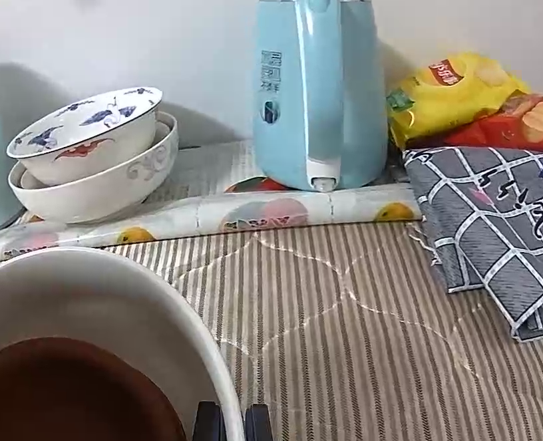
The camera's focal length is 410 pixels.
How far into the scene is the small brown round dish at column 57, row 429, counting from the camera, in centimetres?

Approximately 9.4cm.

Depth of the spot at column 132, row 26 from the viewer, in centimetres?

Around 44.3cm.

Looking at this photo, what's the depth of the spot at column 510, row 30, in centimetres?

Approximately 45.8cm.

